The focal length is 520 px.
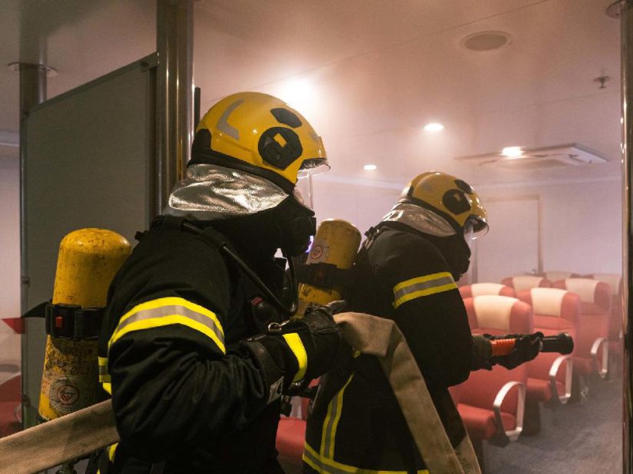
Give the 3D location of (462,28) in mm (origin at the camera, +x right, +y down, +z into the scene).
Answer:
(575, -826, 2048)

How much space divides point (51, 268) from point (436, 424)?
5.52ft

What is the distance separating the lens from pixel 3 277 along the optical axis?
4972 mm

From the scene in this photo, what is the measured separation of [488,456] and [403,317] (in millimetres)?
2158

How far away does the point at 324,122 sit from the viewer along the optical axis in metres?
3.86

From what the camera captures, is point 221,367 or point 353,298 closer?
point 221,367

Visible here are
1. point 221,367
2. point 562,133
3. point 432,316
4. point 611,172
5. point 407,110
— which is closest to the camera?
point 221,367

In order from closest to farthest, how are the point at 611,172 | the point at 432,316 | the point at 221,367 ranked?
1. the point at 221,367
2. the point at 432,316
3. the point at 611,172

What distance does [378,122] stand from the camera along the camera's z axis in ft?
12.6

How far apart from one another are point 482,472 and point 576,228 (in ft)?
16.9

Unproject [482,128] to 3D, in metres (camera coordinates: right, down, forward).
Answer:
(1.29, -0.84, 4.02)

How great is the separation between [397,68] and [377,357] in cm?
155

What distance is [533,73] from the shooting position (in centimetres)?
268

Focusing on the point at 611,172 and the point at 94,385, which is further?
the point at 611,172

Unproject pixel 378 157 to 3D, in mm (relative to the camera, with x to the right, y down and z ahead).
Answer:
(648, -828, 5428)

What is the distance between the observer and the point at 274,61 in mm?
2499

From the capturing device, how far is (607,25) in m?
2.02

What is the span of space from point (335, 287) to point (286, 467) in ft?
5.75

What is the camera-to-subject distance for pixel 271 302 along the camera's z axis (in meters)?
1.14

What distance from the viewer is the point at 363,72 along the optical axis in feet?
8.66

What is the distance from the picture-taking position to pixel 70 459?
1.05 m

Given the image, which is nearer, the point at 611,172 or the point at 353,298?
the point at 353,298

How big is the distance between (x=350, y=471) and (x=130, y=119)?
55.3 inches
